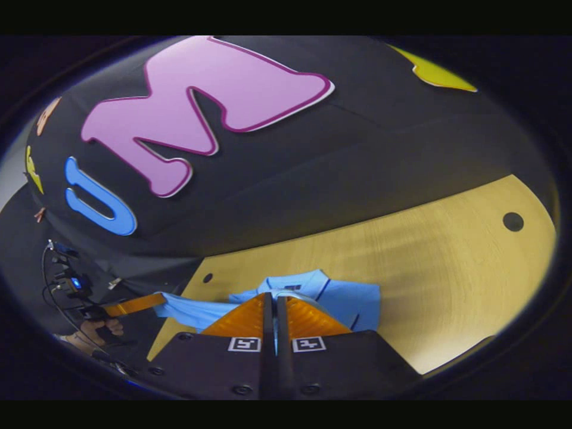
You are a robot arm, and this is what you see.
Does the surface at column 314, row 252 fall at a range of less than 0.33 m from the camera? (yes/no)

no

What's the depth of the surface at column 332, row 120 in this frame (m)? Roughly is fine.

The surface at column 332, row 120 sits about 0.21 m away.

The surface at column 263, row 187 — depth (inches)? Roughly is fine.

Roughly 13 in from the viewpoint.

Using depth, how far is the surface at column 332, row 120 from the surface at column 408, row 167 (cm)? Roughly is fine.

Around 16 cm.

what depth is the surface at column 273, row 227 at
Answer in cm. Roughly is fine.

The camera is 43 cm from the surface at column 273, row 227.

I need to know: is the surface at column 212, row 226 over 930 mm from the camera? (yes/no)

no

